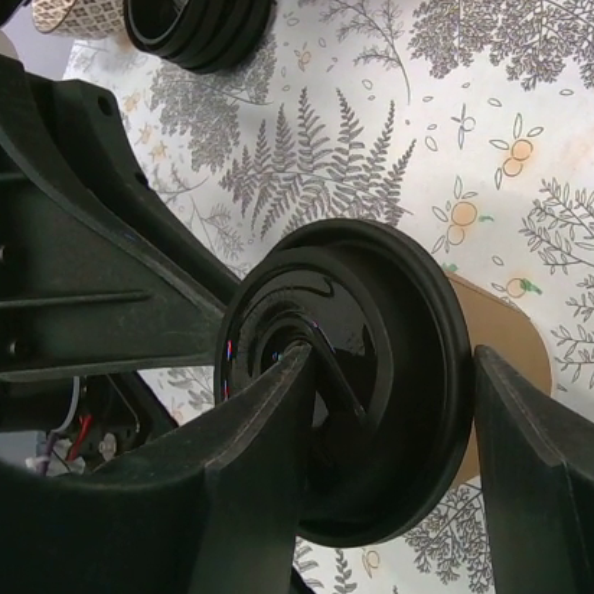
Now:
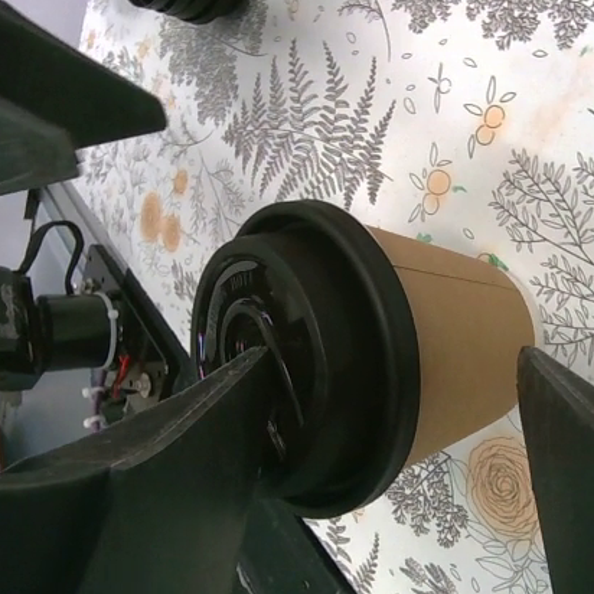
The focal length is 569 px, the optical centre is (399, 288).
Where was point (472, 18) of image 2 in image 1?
[495, 63]
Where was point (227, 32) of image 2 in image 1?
[229, 83]
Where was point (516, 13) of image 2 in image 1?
[541, 58]
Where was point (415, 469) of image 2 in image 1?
[442, 508]
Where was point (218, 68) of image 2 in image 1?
[217, 117]
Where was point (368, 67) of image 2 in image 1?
[386, 110]
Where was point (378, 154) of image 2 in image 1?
[397, 191]
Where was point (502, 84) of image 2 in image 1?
[529, 120]
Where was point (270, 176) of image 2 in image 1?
[273, 218]
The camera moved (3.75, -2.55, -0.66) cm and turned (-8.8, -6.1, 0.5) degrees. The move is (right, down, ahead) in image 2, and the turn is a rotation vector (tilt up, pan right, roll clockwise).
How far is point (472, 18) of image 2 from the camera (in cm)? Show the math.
Same point in image 1: (495, 63)
Lens distortion: small
With the camera's turn undone = (495, 63) rotated by (8.8, 6.1, -0.5) degrees = (567, -54)
Shift in x = 567 − 472 = 95 px
Pixels from centre = 567 − 399 = 168 px
Depth = (focal length × move right − pixels from centre × move ahead) / shift = (569 × 3.75 − 168 × (-0.66)) / 95 = (2133.75 − (-110.88)) / 95 = 2244.63 / 95 = 23.6 cm
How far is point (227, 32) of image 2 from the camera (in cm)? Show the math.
Same point in image 1: (229, 83)
Lens distortion: small
With the camera's turn undone = (229, 83) rotated by (8.8, 6.1, -0.5) degrees = (282, -14)
Shift in x = 282 − 227 = 55 px
Pixels from centre = 282 − 399 = -117 px
Depth = (focal length × move right − pixels from centre × move ahead) / shift = (569 × 3.75 − (-117) × (-0.66)) / 55 = (2133.75 − 77.22) / 55 = 2056.53 / 55 = 37.4 cm
